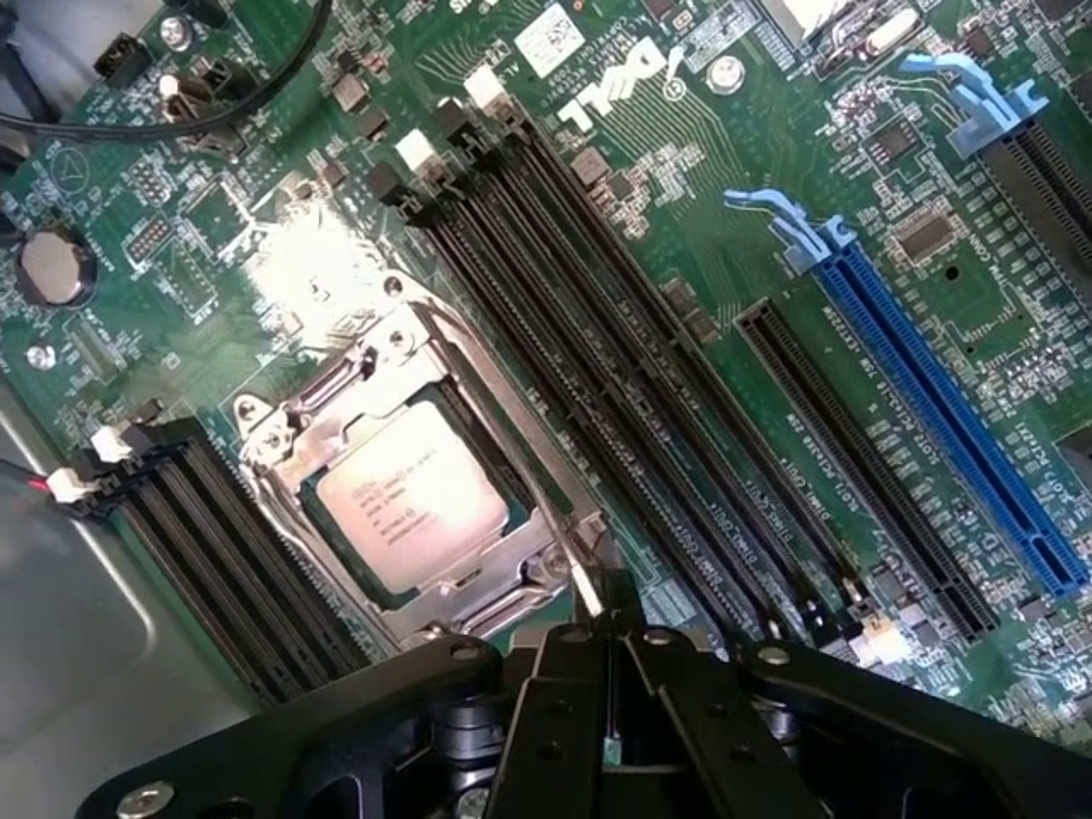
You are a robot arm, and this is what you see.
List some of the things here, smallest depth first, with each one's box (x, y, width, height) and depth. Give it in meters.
- black expansion slot: [979, 121, 113, 186]; 0.132 m
- blue expansion slot: [725, 191, 364, 406]; 0.144 m
- black expansion slot: [735, 300, 265, 343]; 0.150 m
- black memory slot: [508, 118, 359, 486]; 0.156 m
- black memory slot: [478, 152, 355, 491]; 0.158 m
- black memory slot: [445, 189, 345, 447]; 0.162 m
- black memory slot: [384, 191, 379, 454]; 0.164 m
- silver computer processor: [317, 403, 191, 191]; 0.173 m
- green computer motherboard: [0, 0, 1092, 747]; 0.183 m
- black expansion slot: [75, 418, 294, 288]; 0.194 m

